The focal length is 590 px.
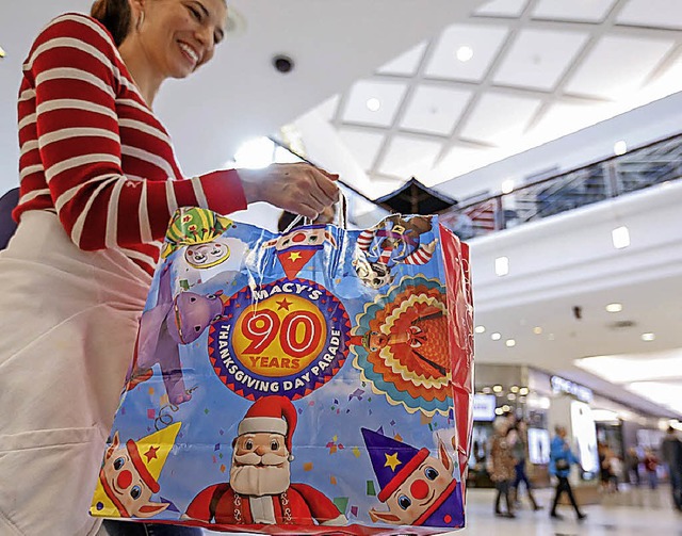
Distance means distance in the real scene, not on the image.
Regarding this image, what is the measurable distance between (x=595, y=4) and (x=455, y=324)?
12.2 m

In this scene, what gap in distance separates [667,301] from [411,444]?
37.8 ft

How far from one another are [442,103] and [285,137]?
387 cm

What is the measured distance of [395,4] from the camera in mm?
3773

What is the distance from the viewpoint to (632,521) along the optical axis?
8.50 meters

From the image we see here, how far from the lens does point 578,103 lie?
13.5m

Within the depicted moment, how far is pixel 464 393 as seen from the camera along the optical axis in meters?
0.63

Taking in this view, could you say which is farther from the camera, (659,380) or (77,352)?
(659,380)

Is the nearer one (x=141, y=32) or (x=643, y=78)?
(x=141, y=32)

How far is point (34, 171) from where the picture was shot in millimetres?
822

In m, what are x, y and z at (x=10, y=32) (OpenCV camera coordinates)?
(-2.14, -1.52, 3.79)

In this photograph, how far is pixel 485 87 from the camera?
1300 centimetres

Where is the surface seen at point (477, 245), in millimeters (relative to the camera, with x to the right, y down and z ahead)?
(2665, -435, 11391)

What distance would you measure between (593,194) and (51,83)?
10.4 meters

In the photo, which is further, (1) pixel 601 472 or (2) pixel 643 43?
(1) pixel 601 472

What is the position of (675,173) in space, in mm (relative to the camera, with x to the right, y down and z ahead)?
(5226, -1484, 9156)

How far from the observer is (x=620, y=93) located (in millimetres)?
13203

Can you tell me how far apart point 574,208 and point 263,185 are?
34.0 feet

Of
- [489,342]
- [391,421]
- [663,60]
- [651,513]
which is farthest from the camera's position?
[489,342]

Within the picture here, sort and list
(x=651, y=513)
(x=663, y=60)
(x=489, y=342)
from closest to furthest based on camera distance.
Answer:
(x=651, y=513) → (x=663, y=60) → (x=489, y=342)

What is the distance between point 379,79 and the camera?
12.9m

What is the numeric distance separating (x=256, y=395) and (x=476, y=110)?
14037mm

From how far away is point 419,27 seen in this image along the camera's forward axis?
3.96 meters
